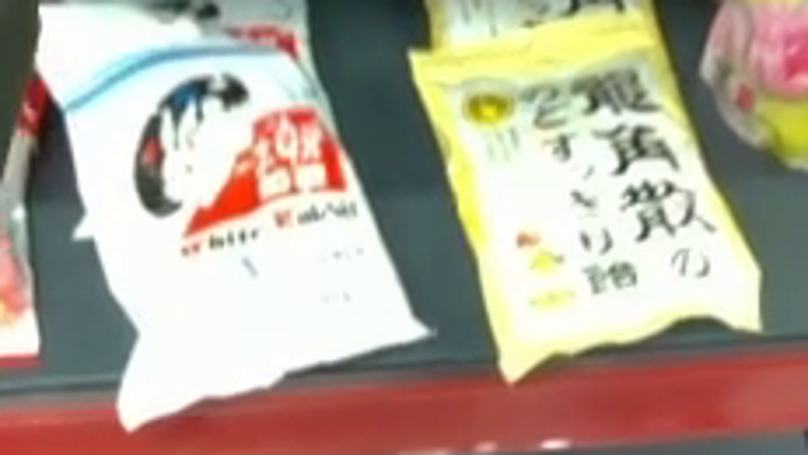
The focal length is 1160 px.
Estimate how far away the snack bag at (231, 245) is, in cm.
53.7
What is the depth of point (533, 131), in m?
0.564
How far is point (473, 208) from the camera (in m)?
0.544
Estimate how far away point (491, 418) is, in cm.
50.8
